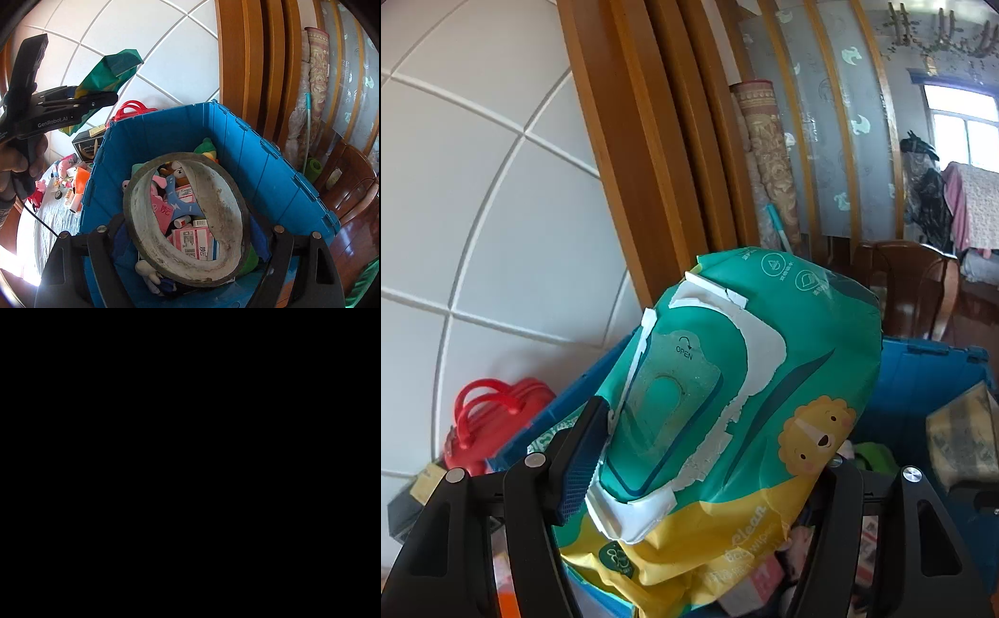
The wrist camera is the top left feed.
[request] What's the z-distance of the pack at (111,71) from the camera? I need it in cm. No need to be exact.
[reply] Approx. 11 cm
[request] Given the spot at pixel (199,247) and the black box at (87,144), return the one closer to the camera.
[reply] The spot at pixel (199,247)
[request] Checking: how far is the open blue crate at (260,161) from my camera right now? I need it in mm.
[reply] Approx. 317 mm
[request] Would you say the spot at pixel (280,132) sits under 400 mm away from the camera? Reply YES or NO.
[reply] NO
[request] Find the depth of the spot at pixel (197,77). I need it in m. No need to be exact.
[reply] Approx. 0.71 m
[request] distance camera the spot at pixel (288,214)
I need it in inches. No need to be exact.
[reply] Approx. 9 in
